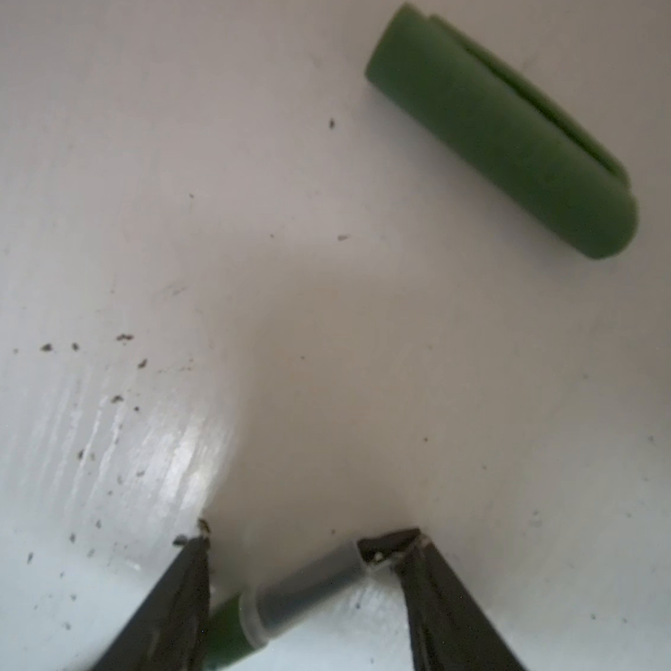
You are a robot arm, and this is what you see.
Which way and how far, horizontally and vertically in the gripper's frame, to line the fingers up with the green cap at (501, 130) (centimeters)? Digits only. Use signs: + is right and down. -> [3.6, -8.5]
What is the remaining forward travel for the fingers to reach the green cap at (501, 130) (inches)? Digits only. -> 0.7
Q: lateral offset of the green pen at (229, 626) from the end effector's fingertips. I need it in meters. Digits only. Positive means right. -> -0.018
